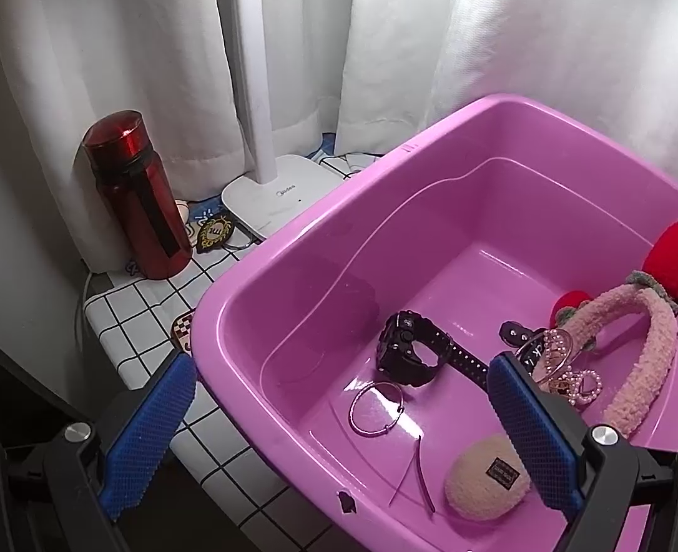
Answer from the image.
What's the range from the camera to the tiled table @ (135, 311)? Roughly 37.5 cm.
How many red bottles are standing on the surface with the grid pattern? One red bottle.
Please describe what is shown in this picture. A two-fingered gripper with blue pads is positioned over a pink plastic tub holding a black watch, a bangle and other accessories, on a surface with a white grid pattern beside a red bottle and white curtains.
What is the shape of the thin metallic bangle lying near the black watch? It is a round ring.
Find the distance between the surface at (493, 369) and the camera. Roughly 10.7 cm.
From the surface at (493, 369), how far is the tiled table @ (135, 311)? Roughly 37.9 cm.
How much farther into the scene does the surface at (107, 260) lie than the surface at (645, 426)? Roughly 22.5 cm.
